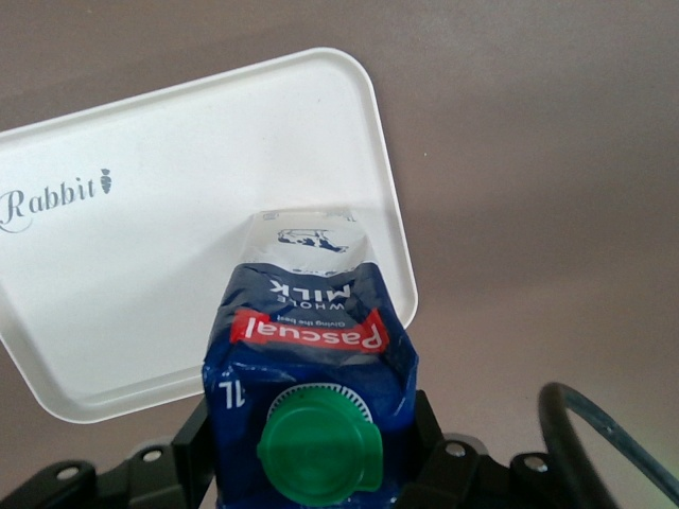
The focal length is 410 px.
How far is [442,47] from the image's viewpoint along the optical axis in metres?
0.28

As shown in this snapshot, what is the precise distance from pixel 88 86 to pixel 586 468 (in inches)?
12.71

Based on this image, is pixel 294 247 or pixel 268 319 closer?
pixel 268 319

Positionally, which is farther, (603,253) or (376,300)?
(603,253)

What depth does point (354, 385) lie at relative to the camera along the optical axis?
0.12 meters

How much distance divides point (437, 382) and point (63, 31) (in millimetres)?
377

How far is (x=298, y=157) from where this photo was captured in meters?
0.29

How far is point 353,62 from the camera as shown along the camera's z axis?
0.27m

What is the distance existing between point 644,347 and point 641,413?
7.5 centimetres

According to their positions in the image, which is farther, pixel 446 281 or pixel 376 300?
pixel 446 281

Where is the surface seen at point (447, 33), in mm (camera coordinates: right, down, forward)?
(72, -153, 279)

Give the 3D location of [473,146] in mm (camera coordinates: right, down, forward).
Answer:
(98, -81, 304)

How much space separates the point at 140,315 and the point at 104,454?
138 mm

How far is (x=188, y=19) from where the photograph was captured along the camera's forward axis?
0.26 metres

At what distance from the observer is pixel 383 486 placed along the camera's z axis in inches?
4.77

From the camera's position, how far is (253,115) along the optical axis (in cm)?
27.8

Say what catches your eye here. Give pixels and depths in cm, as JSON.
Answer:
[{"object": "milk", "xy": [309, 371], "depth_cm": 11.8}]

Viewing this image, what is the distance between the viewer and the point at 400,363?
127mm
